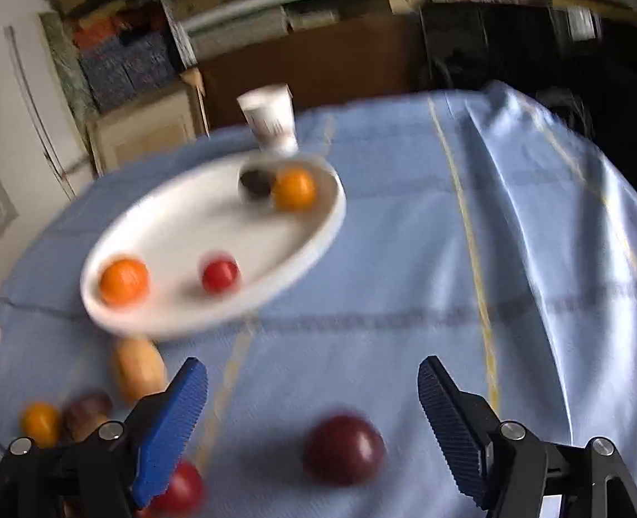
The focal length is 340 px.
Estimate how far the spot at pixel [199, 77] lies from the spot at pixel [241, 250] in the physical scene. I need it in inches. 47.4 in.
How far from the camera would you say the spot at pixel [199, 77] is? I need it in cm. 117.3 cm.
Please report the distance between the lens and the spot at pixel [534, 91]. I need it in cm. 92.5 cm.
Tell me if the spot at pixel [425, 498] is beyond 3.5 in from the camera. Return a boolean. True
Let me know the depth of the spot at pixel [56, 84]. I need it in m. 1.113 m.
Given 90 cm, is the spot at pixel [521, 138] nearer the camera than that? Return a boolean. True
